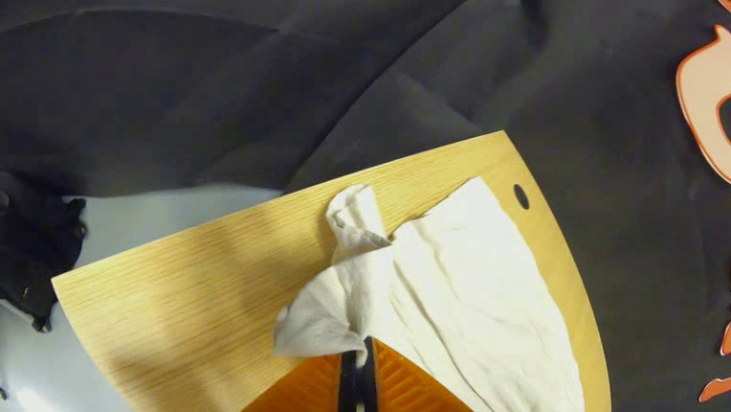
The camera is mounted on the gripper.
> How much distance separates the camera from point (536,286)? Round it.
16 inches
> How much distance separates the camera from point (322,249)? Round it.
9 inches
> How much distance separates the camera from point (300,196)? Round it.
10 inches
> How much distance separates the camera from point (280,247)? Round it.
9 inches
